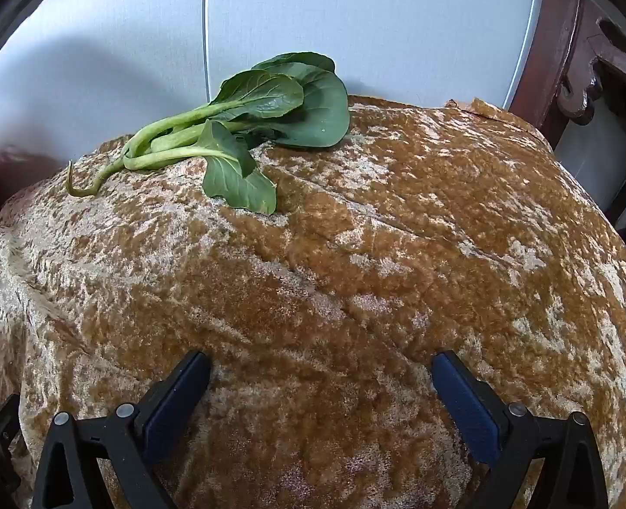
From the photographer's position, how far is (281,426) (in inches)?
3.06

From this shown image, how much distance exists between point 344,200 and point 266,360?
0.309 ft

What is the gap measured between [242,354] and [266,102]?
17.0cm

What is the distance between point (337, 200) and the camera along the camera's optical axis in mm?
144

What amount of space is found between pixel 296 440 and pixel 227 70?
0.289 m

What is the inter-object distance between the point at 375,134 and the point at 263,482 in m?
0.237

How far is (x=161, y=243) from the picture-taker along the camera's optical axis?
0.420ft

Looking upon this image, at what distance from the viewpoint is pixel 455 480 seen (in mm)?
58

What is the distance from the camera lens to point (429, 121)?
0.225 metres

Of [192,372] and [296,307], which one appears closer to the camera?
[192,372]

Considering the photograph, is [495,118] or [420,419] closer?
[420,419]

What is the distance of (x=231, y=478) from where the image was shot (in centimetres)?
6.4

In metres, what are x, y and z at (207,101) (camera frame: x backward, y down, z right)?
(-0.229, -0.160, -0.109)

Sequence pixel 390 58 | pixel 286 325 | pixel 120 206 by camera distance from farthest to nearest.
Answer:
1. pixel 390 58
2. pixel 120 206
3. pixel 286 325

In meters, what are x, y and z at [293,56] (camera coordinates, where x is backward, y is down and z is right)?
(-0.159, -0.148, -0.015)

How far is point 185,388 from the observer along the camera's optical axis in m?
0.076

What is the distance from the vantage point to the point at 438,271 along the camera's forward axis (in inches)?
4.58

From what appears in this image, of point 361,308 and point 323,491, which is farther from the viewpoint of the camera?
point 361,308

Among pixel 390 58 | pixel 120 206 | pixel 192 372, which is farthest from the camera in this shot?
pixel 390 58

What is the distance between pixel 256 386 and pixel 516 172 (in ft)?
0.765

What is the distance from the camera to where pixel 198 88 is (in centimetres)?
21.6

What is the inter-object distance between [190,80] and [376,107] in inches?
7.65

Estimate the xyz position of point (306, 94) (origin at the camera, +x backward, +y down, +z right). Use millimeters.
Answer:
(-167, -116, -5)
